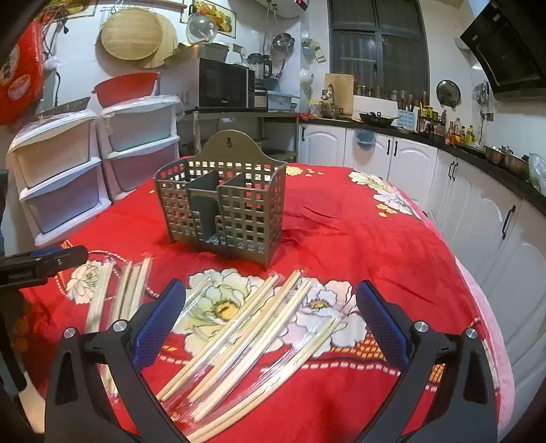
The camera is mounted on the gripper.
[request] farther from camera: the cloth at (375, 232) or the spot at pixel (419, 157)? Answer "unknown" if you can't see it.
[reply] The spot at pixel (419, 157).
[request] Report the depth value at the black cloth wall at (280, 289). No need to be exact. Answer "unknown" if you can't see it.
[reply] unknown
